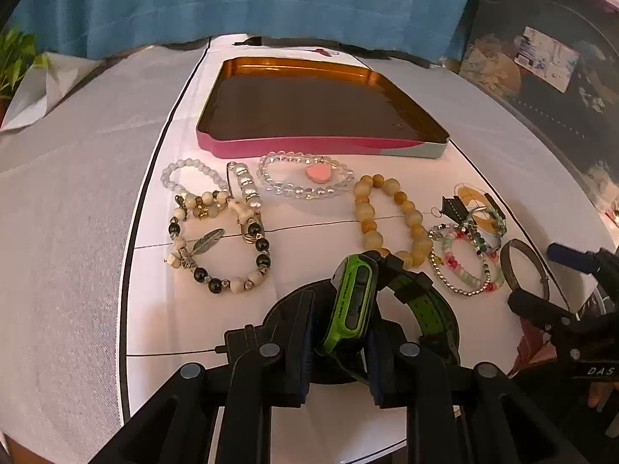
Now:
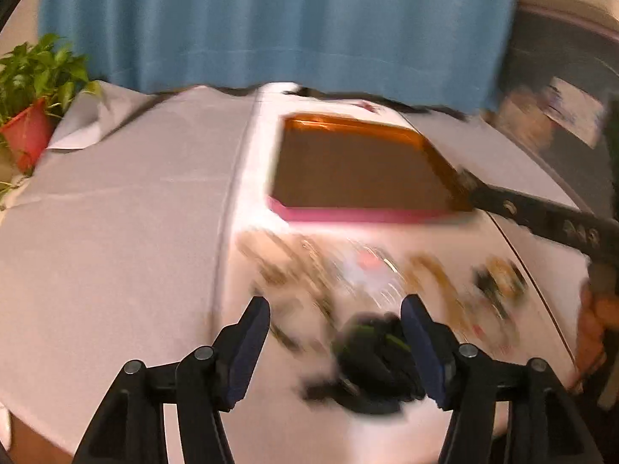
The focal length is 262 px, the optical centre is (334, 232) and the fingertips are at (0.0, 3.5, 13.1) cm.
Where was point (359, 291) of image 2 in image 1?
[299, 217]
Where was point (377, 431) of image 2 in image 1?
[333, 408]
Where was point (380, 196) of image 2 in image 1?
[329, 125]
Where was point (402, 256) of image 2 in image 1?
[354, 182]
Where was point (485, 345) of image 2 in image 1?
[462, 283]
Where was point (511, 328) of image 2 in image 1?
[495, 265]
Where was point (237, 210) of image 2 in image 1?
[168, 147]
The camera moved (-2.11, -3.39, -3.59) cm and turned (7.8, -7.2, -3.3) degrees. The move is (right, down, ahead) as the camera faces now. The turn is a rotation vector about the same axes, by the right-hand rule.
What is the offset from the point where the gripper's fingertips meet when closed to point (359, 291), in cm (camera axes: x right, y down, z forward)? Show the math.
Match in image 1: (299, 217)
Lens distortion: small
Without the rotation = (299, 217) rotated by (-7.8, 7.2, 3.3) degrees = (332, 252)
Parallax in y = 252 − 291 = -39 px
Pixels from centre = 252 − 232 = 20 px
Depth = (focal length × move down − pixels from centre × move ahead) ÷ parallax = (262 × (-3.39) − 20 × (-3.59)) ÷ (-39) = (-888.18 − (-71.8)) ÷ (-39) = -816.38 ÷ (-39) = 20.9 cm
Right of the camera = (x − centre x) × depth ÷ focal length = (359 − 334) × 20.9 ÷ 262 = 2.0 cm
Down from the camera = (y − centre y) × depth ÷ focal length = (291 − 232) × 20.9 ÷ 262 = 4.7 cm
From the fingertips = (right, down, depth) − fingertips = (2.0, 4.7, 20.9) − (0.0, 3.5, 13.1) = (2.0, 1.2, 7.8) cm
Between the fingers? no
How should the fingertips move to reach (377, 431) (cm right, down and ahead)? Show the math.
Match in image 1: (333, 408)
Lens distortion: too large to triangulate
Estimated depth ≈ 12.8 cm
Right of the camera ≈ 2.7 cm
Down from the camera ≈ 12.5 cm
From the fingertips = (right, down, depth) − fingertips = (2.7, 12.5, 12.8) − (0.0, 3.5, 13.1) = (2.7, 9.0, -0.3) cm
Between the fingers? no
